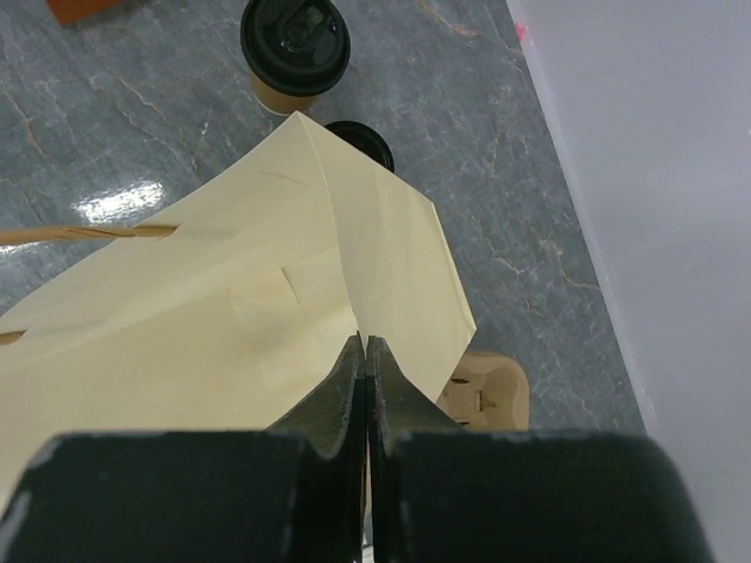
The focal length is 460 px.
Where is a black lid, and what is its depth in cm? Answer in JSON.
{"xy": [296, 40], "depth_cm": 35.8}
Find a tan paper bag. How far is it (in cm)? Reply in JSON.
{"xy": [209, 325], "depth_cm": 43.0}
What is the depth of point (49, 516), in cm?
3.1
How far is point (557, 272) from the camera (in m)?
0.559
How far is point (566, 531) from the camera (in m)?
0.030
